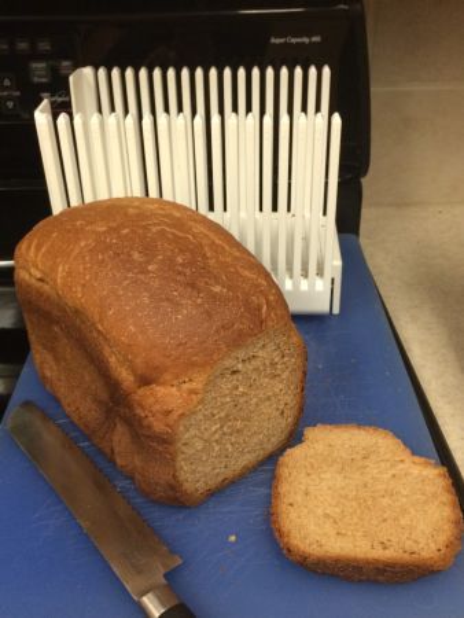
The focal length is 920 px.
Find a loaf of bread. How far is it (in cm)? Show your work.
Location: (161, 341)
Edges: (59, 214), (257, 462)
Apparent size = sqrt((257 - 59)^2 + (462 - 214)^2) = 317 px
True size ≈ 22.3 cm
Distance = focal length * true size / apparent size = 920 * 22.3 / 317 = 64.7 cm
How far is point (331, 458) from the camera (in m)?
0.66
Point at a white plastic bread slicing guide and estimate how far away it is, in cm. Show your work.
Location: (212, 159)
Edges: (44, 99), (335, 206)
Apparent size = sqrt((335 - 44)^2 + (206 - 99)^2) = 310 px
True size ≈ 25.7 cm
Distance = focal length * true size / apparent size = 920 * 25.7 / 310 = 76.3 cm
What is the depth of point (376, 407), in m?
0.72
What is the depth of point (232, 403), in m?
0.65
